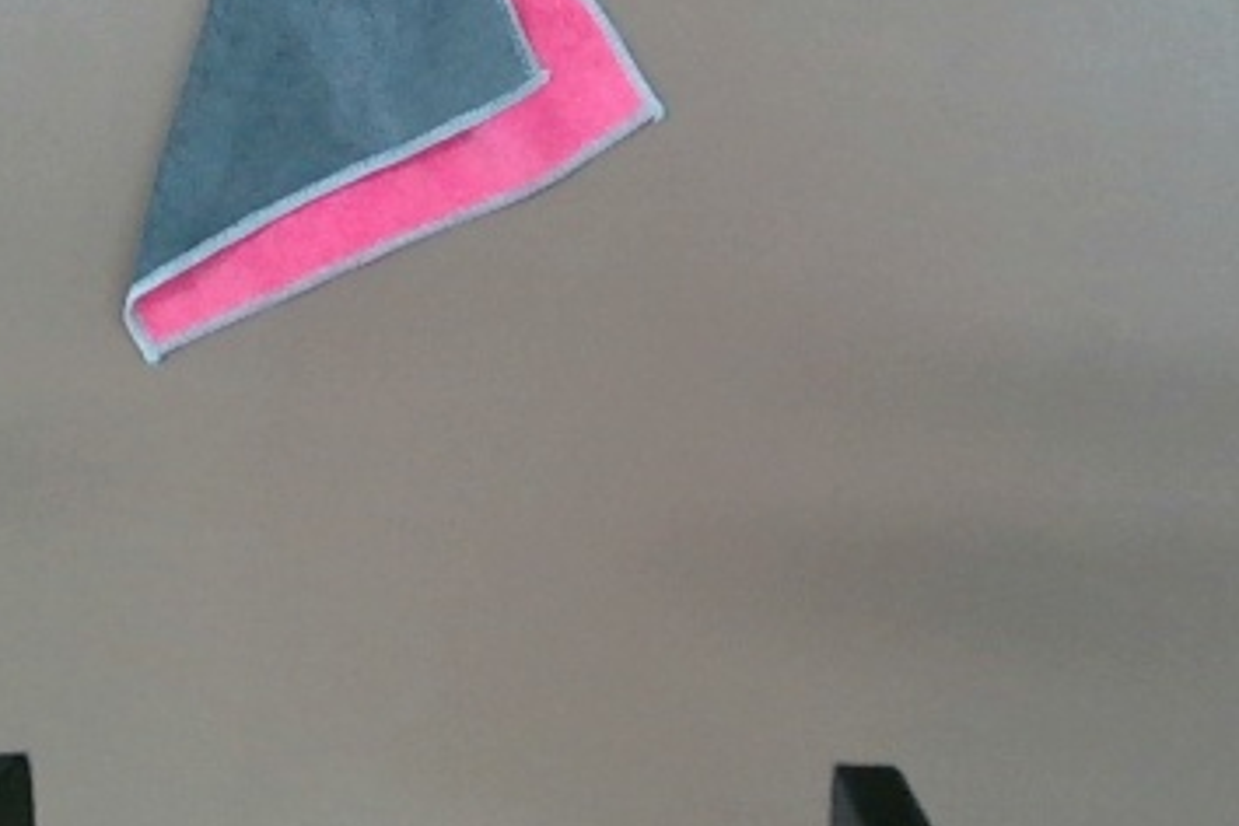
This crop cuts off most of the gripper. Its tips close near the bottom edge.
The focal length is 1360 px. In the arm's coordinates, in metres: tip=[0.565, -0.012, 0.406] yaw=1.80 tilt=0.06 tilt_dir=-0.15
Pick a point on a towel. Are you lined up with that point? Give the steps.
Towel: pixel (404, 68)
Going straight down, the gripper lands at: (520, 272)
Offset right in the picture ≈ -0.045 m
Offset up in the picture ≈ 0.084 m
Picture right, in the arm's axes = (cos(yaw), sin(yaw)) = (cos(1.80), sin(1.80)) = (-0.227, 0.974)
Picture up, in the arm's axes = (-sin(yaw), cos(yaw)) = (-0.974, -0.227)
Move = offset right × picture right + offset up × picture up = -0.045 × (-0.227, 0.974) + 0.084 × (-0.974, -0.227) = (-0.072, -0.063) m
Goal = tip + move = (0.565, -0.012) + (-0.072, -0.063) = (0.493, -0.075) m
Length of the move = √((-0.072)² + (-0.063)²) = 0.096 m
Lined up (within 0.02 m)? 0.096 ≥ 0.02, so no
